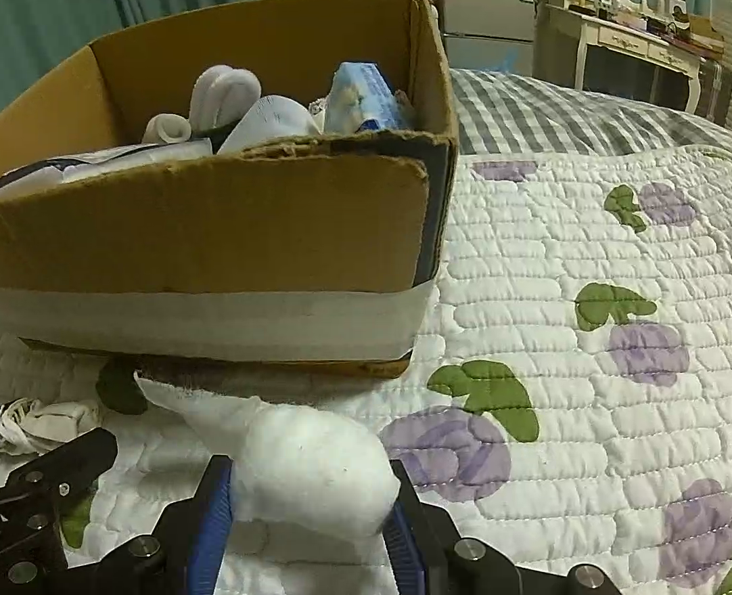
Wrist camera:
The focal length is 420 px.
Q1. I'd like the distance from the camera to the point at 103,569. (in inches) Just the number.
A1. 2.1

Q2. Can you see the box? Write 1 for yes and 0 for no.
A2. 1

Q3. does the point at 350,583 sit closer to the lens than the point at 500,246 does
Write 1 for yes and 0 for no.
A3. 1

